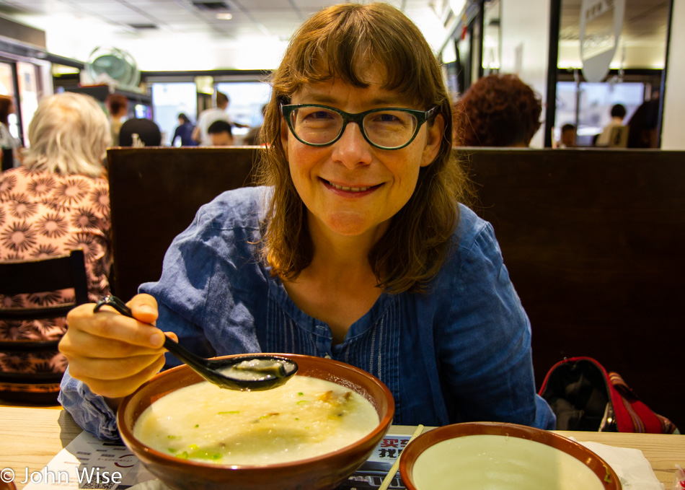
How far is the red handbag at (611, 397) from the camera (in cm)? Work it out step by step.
Opposite edges: (556, 426), (679, 431)
True span ≈ 33.3 cm
Apparent span = sqrt((679 - 556)^2 + (431 - 426)^2) = 123 px
Focal length ≈ 510 px
Depth = focal length * true span / apparent span = 510 * 33.3 / 123 = 138.1 cm
